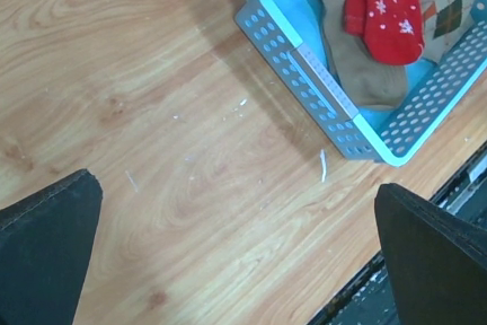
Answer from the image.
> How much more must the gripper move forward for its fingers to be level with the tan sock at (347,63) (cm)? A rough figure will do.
29
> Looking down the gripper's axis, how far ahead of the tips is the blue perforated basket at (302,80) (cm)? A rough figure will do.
25
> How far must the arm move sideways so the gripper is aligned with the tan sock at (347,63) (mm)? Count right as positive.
111
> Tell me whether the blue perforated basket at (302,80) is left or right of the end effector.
right
